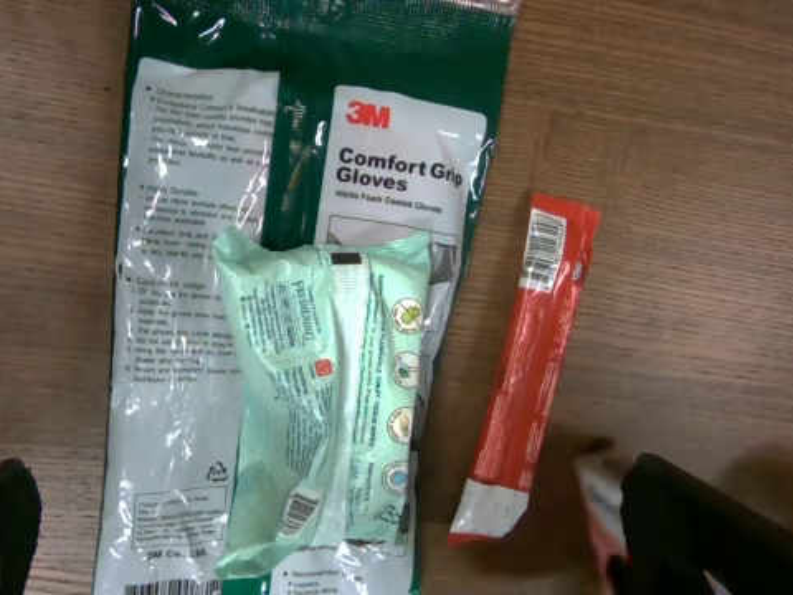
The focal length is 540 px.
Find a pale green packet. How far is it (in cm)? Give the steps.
Position in the image: (326, 303)
Edges: (322, 246), (324, 544)
Size in pixels = √((324 − 322)² + (544 − 246)²) = 298 px
Physical size ≈ 10.8 cm
Distance = focal length × physical size / size in pixels = 540 × 10.8 / 298 = 19.6 cm
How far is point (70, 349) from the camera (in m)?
0.210
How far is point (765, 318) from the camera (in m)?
0.246
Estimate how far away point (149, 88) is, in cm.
18.8
